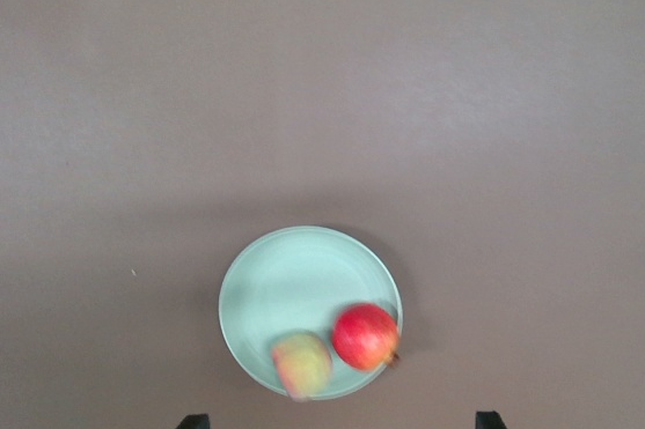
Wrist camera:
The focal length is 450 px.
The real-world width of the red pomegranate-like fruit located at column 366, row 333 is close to 7.8 centimeters.
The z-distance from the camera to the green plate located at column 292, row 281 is 56.7 centimeters.
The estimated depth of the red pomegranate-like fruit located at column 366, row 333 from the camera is 51.3 centimeters.
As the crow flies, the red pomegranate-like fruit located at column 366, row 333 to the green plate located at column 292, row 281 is 12.2 centimeters.
